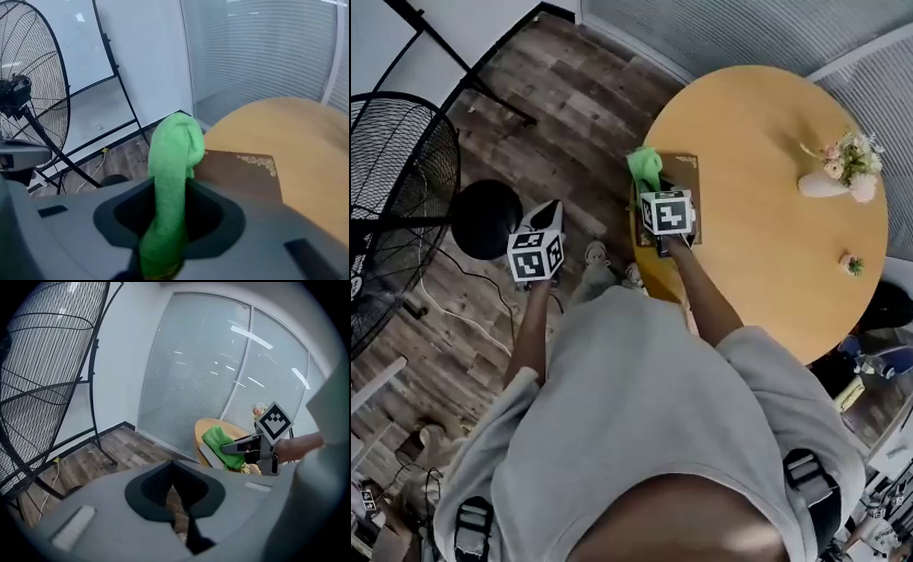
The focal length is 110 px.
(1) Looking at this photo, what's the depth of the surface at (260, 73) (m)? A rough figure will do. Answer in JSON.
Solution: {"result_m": 0.48}
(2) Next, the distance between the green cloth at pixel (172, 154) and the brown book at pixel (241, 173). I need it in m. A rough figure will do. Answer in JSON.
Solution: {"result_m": 0.09}
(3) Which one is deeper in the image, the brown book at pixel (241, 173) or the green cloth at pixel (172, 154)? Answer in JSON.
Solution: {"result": "brown book"}
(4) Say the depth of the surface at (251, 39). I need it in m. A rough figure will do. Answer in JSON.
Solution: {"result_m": 0.39}
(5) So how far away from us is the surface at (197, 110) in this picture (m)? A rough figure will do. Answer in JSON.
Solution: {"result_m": 1.27}
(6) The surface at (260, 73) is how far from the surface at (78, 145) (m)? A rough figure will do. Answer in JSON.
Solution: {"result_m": 1.87}
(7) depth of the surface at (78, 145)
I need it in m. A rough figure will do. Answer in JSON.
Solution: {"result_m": 1.09}
